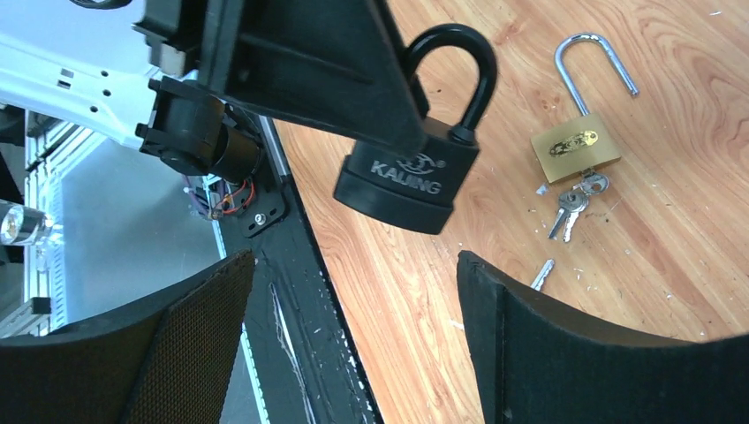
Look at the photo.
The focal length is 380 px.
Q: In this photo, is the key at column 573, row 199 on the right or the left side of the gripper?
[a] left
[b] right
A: b
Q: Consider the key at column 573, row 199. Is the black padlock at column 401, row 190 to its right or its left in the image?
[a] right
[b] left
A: b
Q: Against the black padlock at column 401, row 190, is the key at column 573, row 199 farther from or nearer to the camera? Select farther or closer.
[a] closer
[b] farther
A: b
